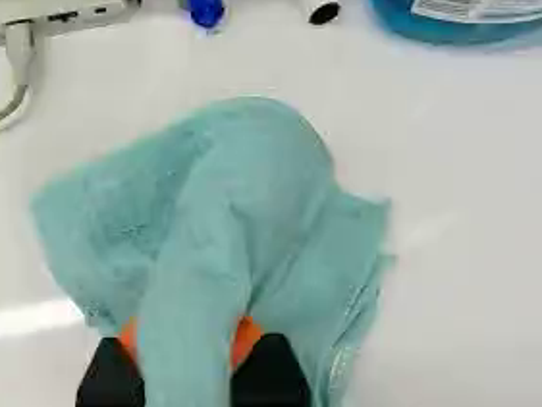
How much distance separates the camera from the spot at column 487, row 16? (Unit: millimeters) Close to 245 mm.
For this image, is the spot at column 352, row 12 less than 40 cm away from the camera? Yes
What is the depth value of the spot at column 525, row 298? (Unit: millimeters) The spot at column 525, row 298 sits about 235 mm away.
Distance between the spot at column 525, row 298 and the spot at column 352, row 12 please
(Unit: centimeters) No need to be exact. It's about 17 cm.
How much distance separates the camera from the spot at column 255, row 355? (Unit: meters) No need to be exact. Approximately 0.13 m.
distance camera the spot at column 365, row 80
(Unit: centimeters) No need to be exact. 26 cm.
